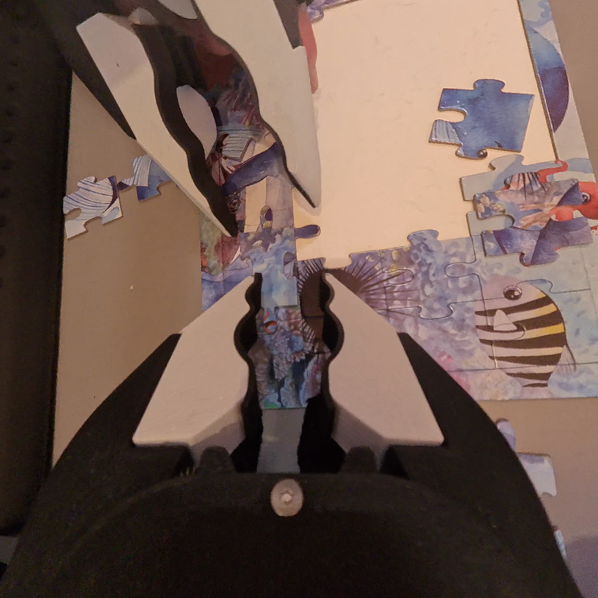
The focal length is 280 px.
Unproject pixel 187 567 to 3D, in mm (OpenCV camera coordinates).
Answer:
(-17, 40, 40)

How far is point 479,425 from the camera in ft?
0.22

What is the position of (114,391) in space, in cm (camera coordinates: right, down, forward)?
(-4.8, 2.4, 7.1)

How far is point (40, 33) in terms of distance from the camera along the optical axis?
215mm

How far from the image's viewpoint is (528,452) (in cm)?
13.4

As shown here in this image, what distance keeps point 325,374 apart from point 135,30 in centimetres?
14.7

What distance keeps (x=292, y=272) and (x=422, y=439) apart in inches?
4.68

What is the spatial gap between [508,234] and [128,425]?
0.598 feet

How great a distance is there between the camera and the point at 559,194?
149 millimetres

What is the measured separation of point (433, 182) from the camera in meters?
0.16

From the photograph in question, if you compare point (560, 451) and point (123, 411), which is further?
point (560, 451)

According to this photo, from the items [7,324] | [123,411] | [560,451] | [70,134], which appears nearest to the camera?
[123,411]

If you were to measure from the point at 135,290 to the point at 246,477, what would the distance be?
0.17 meters

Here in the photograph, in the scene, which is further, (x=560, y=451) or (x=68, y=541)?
(x=560, y=451)

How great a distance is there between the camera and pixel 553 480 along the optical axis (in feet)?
0.43

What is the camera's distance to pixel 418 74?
0.17m

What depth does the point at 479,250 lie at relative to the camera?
0.15 meters

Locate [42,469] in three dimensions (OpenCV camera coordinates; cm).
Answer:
(-16.5, 10.9, 17.3)

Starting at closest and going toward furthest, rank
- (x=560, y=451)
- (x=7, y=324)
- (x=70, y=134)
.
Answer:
(x=560, y=451)
(x=7, y=324)
(x=70, y=134)

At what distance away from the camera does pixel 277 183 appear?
7.01 inches

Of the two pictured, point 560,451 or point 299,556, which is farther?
point 560,451

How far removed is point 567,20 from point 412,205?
0.430 feet

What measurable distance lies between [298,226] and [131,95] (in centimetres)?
9.9
